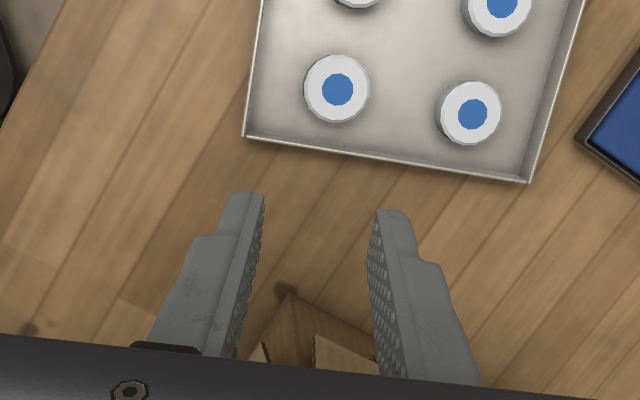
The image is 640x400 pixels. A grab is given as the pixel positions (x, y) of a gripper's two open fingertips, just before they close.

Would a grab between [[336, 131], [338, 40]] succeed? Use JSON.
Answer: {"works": true}

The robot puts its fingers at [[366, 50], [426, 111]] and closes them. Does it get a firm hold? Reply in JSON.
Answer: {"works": false, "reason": "slips"}

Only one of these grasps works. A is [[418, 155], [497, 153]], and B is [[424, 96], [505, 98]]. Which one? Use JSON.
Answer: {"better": "B", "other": "slips"}

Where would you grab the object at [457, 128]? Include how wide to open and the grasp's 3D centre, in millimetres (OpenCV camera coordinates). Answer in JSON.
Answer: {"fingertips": [[426, 138], [501, 84]], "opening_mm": 61, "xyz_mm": [97, -59, 351]}

